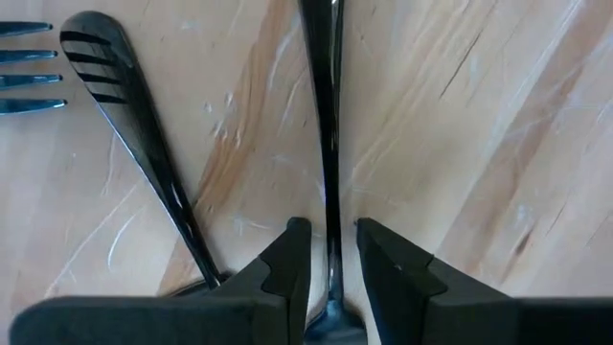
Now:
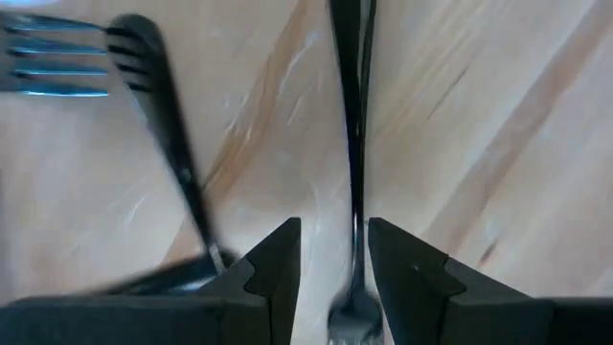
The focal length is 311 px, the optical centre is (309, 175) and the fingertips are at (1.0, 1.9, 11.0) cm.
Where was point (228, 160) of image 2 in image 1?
[219, 169]
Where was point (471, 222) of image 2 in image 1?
[502, 210]
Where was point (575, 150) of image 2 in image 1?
out of view
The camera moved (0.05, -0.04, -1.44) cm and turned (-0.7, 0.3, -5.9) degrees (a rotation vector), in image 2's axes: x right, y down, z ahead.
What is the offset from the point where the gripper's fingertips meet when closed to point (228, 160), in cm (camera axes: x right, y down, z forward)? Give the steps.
Same point in image 1: (219, 169)
Lens distortion: small
Corrected for the turn = (219, 169) rotated by (0.7, -0.3, 5.9) degrees = (218, 156)
Parallax in x = 218 - 228 = -10 px
Pixels from centre = 218 - 309 = -91 px
Depth = (focal length * move right - pixels from centre * move ahead) / parallax = (311 * 0.05 - (-91) * (-1.44)) / (-10) = (15.55 - 131.04) / (-10) = -115.49 / (-10) = 11.5 cm
Right of the camera = (x - centre x) * depth / focal length = (228 - 309) * 11.5 / 311 = -3.0 cm
Down from the camera = (y - centre y) * depth / focal length = (160 - 175) * 11.5 / 311 = -0.6 cm
From the fingertips = (right, down, depth) - fingertips = (-3.0, -0.6, 11.5) - (1.0, 1.9, 11.0) = (-4.0, -2.5, 0.5) cm
Between the fingers? no
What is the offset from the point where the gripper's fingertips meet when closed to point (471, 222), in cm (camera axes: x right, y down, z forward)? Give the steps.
Same point in image 1: (502, 210)
Lens distortion: small
Corrected for the turn = (502, 210) rotated by (0.7, -0.3, 5.9) degrees = (495, 226)
Parallax in x = 495 - 471 = 24 px
Pixels from centre = 495 - 309 = 186 px
Depth = (focal length * move right - pixels from centre * move ahead) / parallax = (311 * 0.05 - 186 * (-1.44)) / 24 = (15.55 - (-267.84)) / 24 = 283.39 / 24 = 11.8 cm
Right of the camera = (x - centre x) * depth / focal length = (471 - 309) * 11.8 / 311 = 6.1 cm
Down from the camera = (y - centre y) * depth / focal length = (222 - 175) * 11.8 / 311 = 1.8 cm
From the fingertips = (right, down, depth) - fingertips = (6.1, 1.8, 11.8) - (1.0, 1.9, 11.0) = (5.1, -0.1, 0.8) cm
Between the fingers? no
